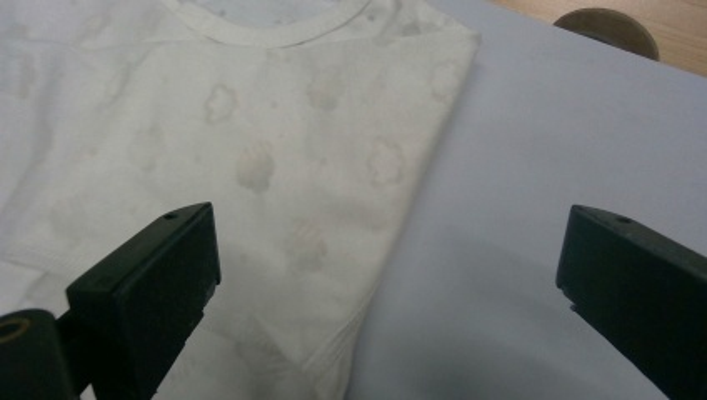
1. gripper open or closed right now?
The gripper is open, with a wide gap between its jaws.
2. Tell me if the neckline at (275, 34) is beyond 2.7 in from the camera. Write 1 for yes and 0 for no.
1
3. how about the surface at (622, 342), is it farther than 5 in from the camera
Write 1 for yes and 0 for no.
0
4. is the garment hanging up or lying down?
It's lying down on the pale surface.
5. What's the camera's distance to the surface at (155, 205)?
5.1 in.
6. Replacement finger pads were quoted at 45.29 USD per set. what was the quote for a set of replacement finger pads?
The quote was 45.29 USD per set.
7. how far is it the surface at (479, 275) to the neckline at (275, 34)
4.9 in.
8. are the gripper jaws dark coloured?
Yes, they're dark.
